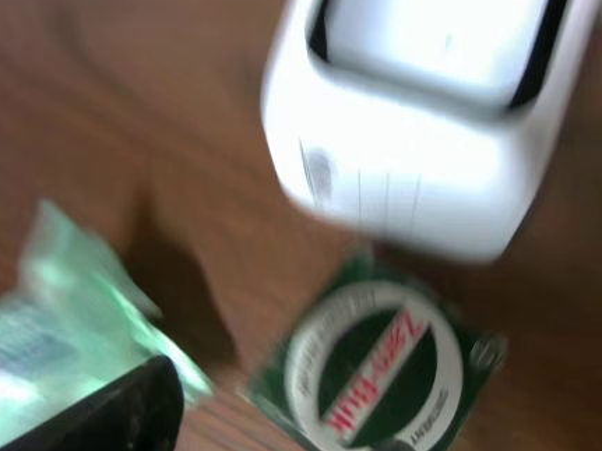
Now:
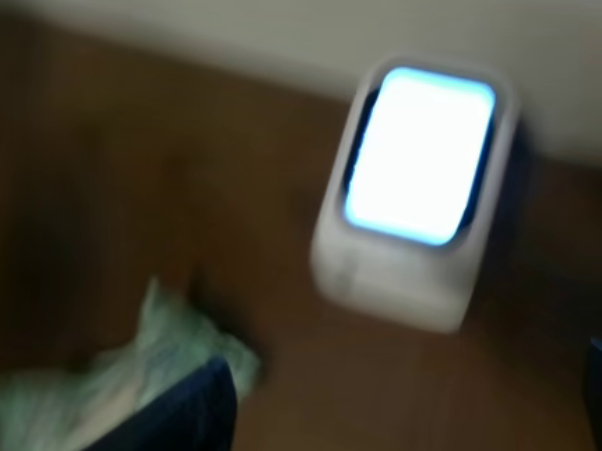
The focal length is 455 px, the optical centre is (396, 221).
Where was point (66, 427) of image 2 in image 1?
out of view
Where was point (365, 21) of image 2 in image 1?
out of view
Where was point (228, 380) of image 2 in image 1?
on the gripper
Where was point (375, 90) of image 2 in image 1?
out of view
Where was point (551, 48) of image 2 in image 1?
out of view
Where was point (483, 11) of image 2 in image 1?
out of view
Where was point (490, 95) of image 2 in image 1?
out of view
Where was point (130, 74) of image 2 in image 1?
out of view
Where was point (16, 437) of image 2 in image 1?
out of view
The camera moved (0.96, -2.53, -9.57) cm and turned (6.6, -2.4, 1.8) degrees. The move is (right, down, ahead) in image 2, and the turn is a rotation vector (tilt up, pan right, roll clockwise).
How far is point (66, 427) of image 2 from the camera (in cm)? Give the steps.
In image 1: out of view, so can't triangulate
Depth: about 22.6 cm
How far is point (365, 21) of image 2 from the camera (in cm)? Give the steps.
In image 1: out of view, so can't triangulate
Depth: about 29.7 cm
